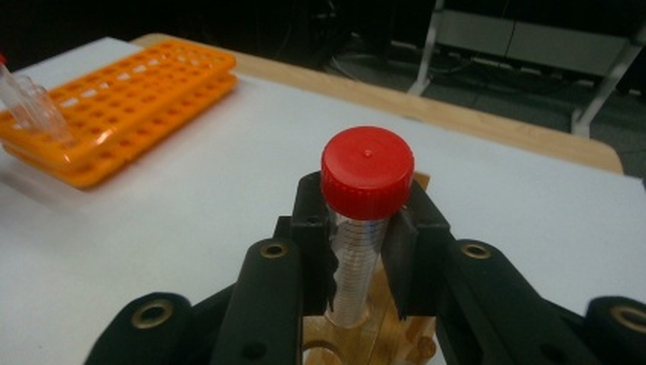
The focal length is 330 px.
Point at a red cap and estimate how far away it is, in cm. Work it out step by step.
Position in the image: (366, 161)
Edges: (322, 173), (412, 173)
Size in pixels = 412 − 322 = 90 px
Actual size ≈ 2.0 cm
Depth = focal length × actual size / size in pixels = 330 × 2.0 / 90 = 7.3 cm
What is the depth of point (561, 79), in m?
1.786
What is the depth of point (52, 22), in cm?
102.8
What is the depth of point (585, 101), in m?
1.657
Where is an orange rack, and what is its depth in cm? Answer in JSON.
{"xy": [124, 105], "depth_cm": 33.9}
